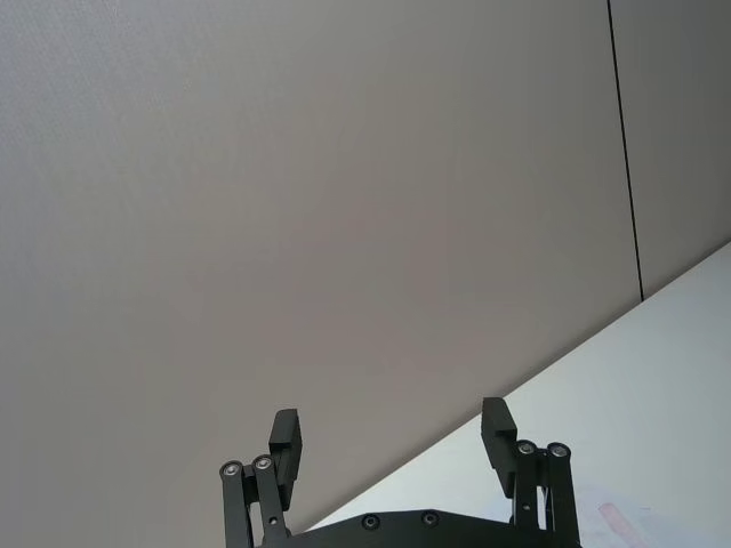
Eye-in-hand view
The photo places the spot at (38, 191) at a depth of two hundred fifty-two millimetres.
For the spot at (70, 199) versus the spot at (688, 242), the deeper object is the spot at (688, 242).
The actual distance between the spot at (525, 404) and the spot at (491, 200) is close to one hundred ninety-two millimetres.
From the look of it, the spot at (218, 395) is three hundred fifteen millimetres from the camera.
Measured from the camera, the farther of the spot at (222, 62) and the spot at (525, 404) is the spot at (525, 404).
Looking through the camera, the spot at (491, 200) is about four hundred nine millimetres away.
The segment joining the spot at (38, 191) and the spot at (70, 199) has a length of sixteen millimetres.
